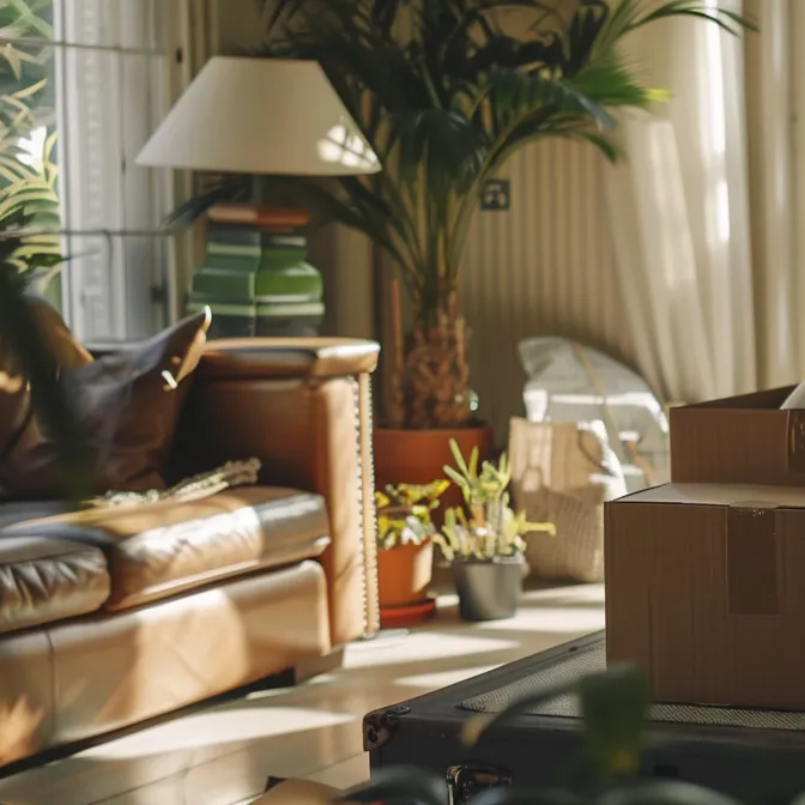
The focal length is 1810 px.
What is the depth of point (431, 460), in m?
5.191
